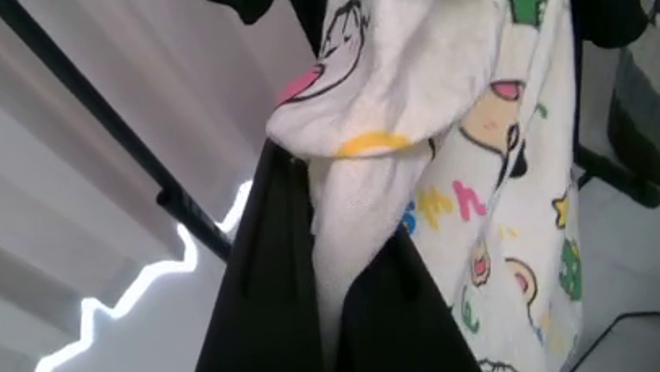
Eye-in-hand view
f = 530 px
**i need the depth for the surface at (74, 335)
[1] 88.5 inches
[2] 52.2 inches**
[2]

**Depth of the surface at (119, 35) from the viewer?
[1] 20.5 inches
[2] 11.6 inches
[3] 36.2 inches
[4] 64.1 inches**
[3]

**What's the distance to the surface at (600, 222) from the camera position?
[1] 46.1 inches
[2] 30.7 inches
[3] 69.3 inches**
[1]

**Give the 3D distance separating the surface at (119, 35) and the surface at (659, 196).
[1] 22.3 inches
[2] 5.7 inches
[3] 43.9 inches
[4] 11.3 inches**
[3]

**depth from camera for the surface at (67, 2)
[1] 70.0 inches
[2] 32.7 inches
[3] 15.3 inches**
[2]

